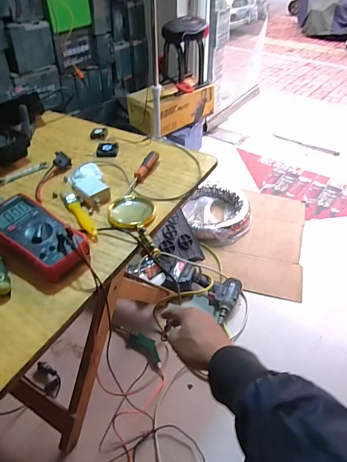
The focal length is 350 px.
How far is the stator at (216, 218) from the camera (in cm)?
148.2
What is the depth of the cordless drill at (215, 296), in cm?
119.4
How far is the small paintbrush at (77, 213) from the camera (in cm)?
66.8
